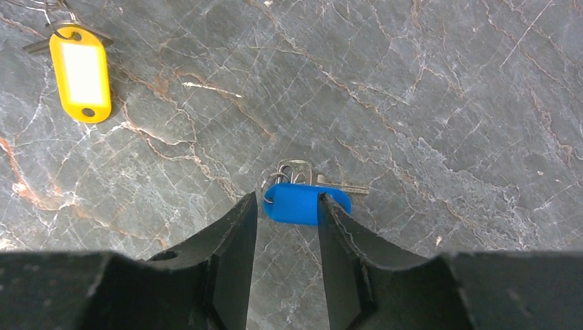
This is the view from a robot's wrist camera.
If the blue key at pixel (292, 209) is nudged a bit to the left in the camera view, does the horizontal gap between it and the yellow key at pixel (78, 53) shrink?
yes
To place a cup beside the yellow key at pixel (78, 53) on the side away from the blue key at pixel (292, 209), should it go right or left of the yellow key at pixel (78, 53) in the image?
left
